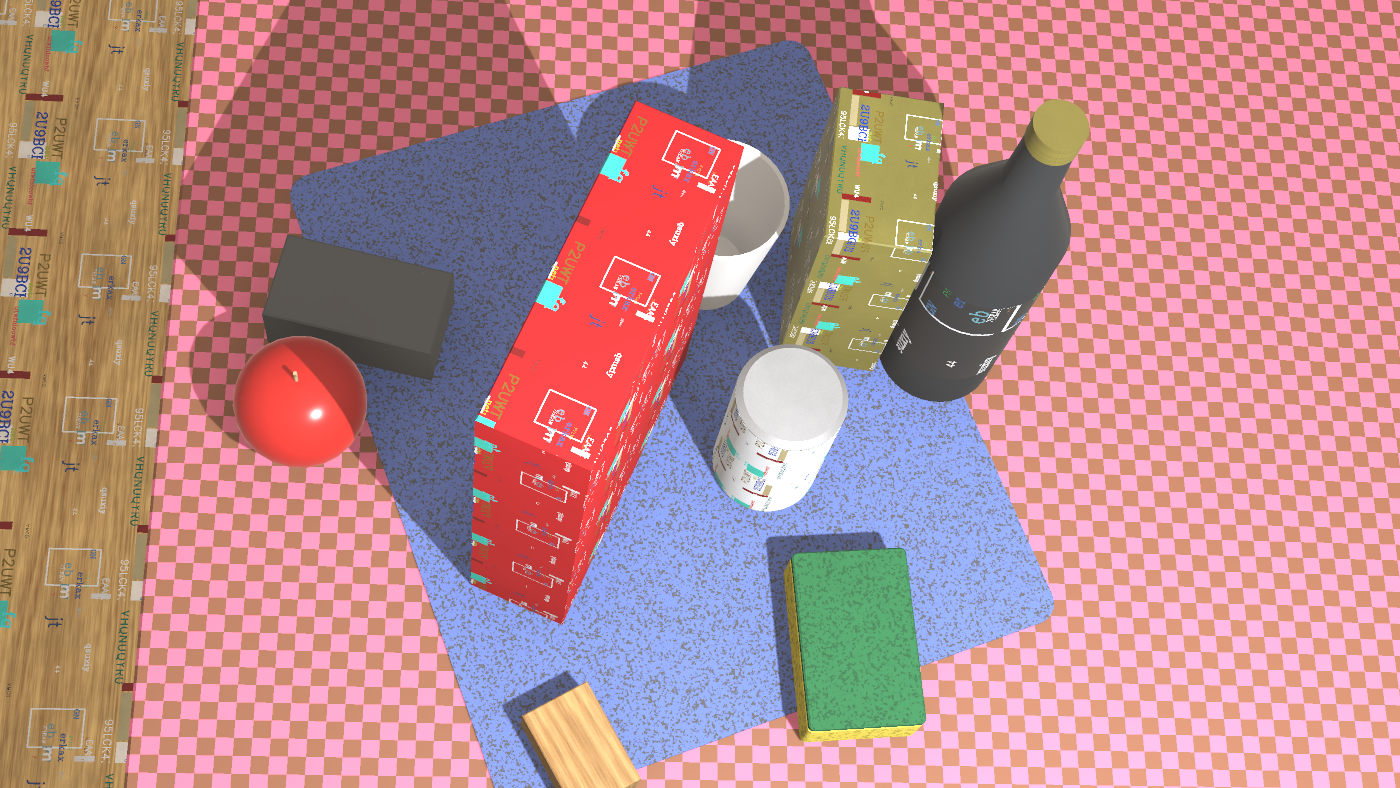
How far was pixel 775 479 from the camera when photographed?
4.010 feet

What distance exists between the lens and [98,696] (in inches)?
81.77

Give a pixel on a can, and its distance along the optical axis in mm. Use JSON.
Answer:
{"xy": [779, 427], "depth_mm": 1174}

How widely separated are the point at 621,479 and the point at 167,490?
0.920 ft

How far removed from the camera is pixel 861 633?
122.3 cm

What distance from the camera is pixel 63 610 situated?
2105 millimetres

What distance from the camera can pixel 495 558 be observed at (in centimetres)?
117.4

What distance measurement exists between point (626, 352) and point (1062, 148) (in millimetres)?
251

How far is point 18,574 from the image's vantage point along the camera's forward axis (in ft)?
6.932

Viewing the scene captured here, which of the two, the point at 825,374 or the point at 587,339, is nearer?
the point at 587,339

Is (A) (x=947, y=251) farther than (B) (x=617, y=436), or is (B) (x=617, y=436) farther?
(A) (x=947, y=251)

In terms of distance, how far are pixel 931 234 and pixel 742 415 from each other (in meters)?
0.149

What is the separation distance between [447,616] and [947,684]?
1.010 ft

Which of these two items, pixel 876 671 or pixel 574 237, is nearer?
pixel 574 237

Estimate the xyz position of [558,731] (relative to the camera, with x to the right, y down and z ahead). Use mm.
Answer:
(-82, 196, 1193)

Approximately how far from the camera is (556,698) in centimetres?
120.0

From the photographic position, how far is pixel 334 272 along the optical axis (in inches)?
49.62

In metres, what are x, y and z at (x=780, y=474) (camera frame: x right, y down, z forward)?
(0.048, 0.048, 1.213)
